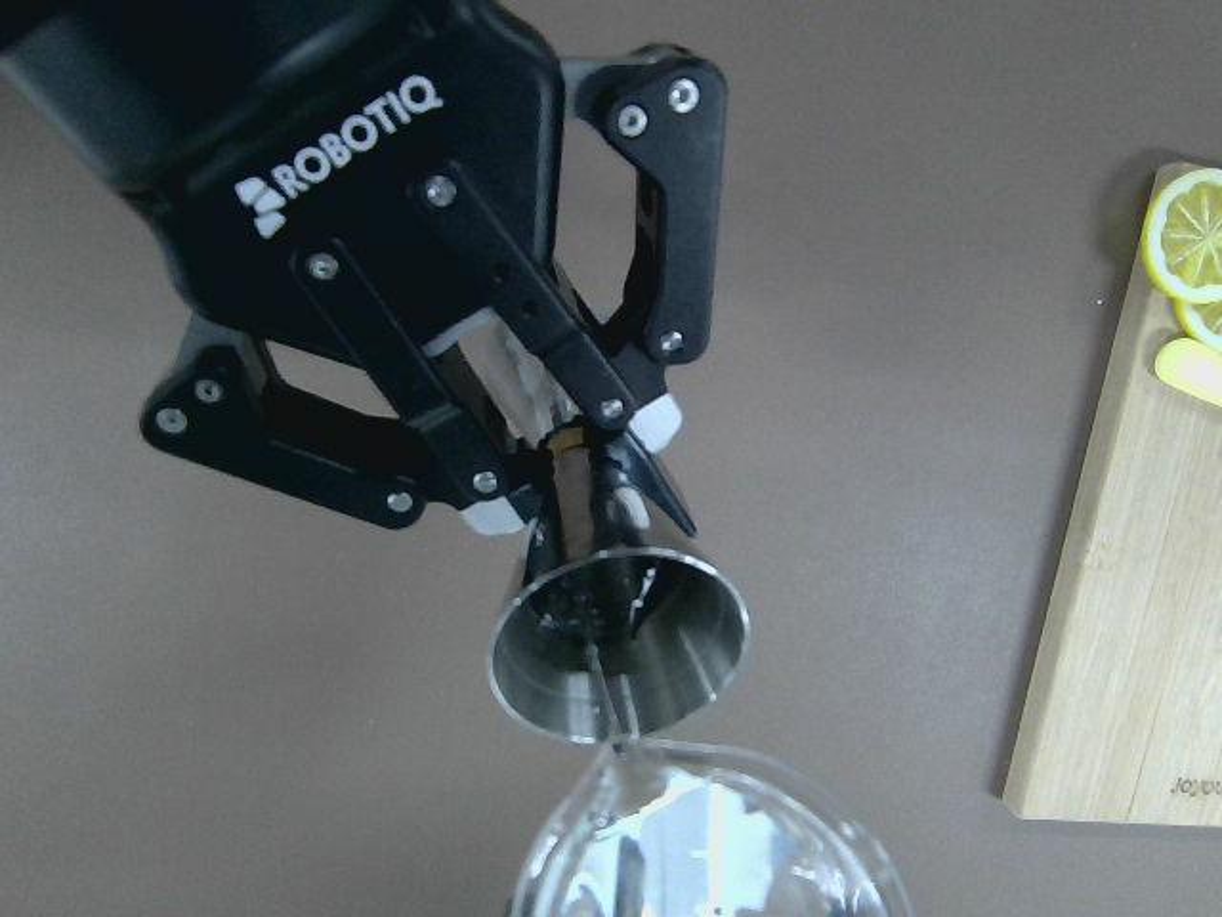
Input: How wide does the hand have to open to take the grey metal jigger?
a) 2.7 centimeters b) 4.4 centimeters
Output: b)
